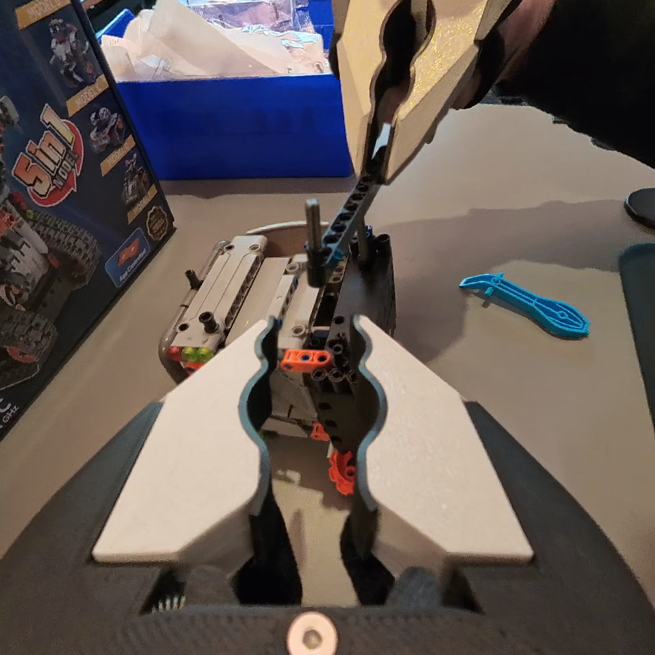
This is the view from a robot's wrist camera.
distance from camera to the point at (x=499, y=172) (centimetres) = 45.0
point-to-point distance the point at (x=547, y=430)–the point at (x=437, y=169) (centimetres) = 31.0
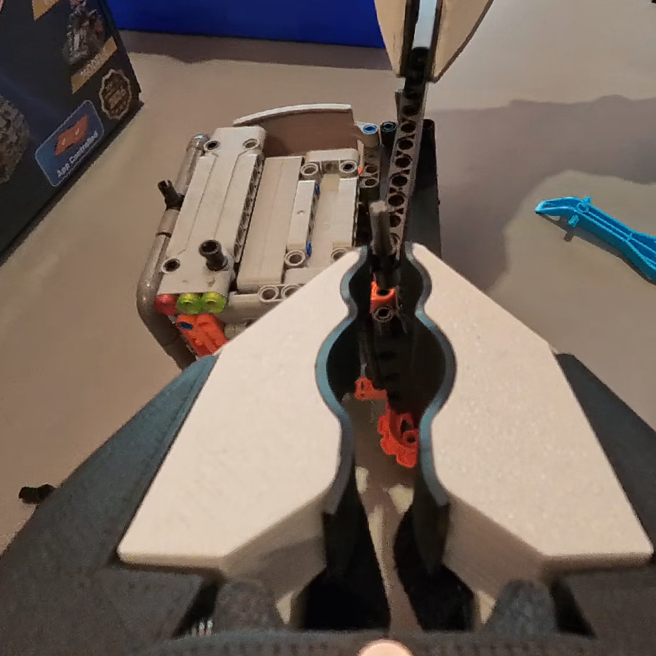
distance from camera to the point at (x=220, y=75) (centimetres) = 39.9
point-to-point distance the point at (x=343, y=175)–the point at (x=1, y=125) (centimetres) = 19.1
